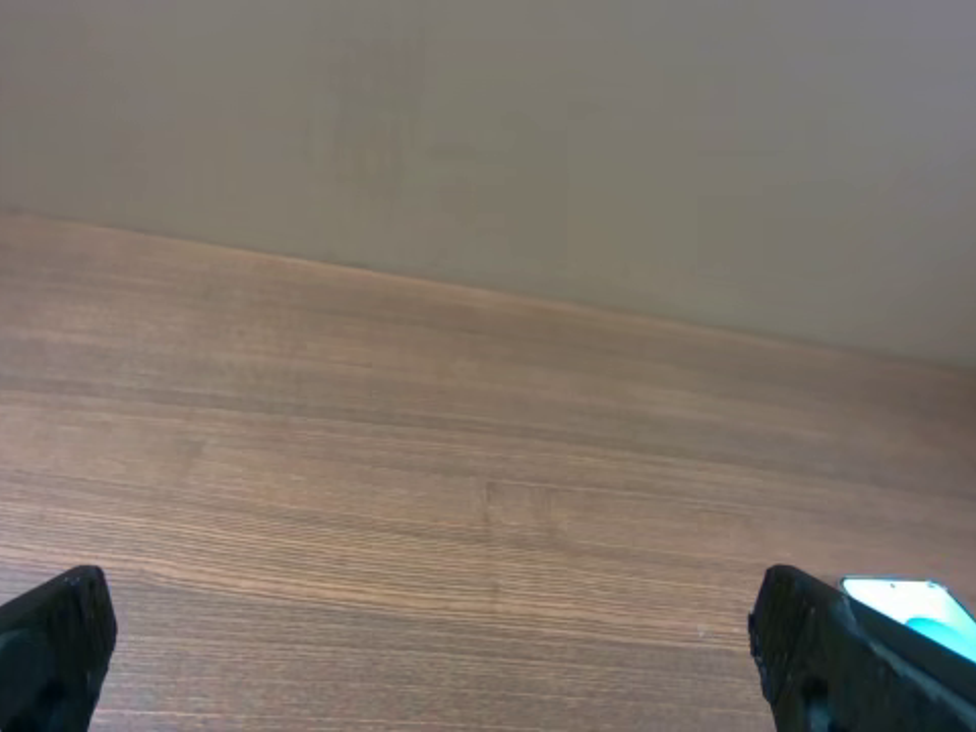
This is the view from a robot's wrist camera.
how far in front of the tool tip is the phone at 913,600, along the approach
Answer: Looks like 8 inches.
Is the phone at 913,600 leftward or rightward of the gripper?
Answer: I'm going with right.
